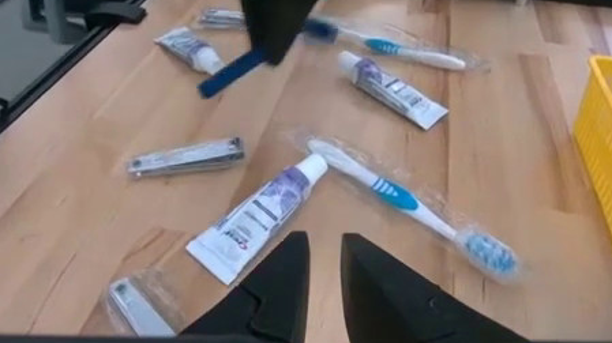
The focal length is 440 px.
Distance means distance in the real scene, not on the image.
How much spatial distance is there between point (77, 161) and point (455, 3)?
0.427 meters

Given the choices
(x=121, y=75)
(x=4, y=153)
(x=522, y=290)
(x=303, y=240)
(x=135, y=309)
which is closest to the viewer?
(x=303, y=240)

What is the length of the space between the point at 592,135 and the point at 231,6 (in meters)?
0.368

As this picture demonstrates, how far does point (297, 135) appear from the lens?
1.106 feet

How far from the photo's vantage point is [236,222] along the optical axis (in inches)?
10.41

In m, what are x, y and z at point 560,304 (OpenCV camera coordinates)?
(0.140, 0.073, 0.246)

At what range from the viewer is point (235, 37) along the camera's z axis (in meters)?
0.438

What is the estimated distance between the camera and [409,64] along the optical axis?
412 mm

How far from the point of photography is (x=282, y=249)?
0.302 feet

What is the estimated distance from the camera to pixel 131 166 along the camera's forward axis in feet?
0.984

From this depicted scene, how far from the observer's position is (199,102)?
0.362m

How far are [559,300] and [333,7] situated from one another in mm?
367

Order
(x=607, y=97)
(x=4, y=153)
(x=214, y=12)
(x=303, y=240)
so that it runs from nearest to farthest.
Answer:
(x=303, y=240) → (x=607, y=97) → (x=4, y=153) → (x=214, y=12)

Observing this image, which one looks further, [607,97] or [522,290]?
[607,97]

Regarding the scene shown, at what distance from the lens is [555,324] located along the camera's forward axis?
23.8 centimetres

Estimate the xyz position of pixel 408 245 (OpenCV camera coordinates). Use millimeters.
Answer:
(62, 45, 270)

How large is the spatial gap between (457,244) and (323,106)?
0.515ft

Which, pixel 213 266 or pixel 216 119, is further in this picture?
pixel 216 119

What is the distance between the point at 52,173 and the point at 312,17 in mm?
301

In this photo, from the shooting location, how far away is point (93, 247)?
0.855ft

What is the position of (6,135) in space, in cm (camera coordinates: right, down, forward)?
(-23.0, -2.8, 32.8)

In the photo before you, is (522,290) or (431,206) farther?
(431,206)
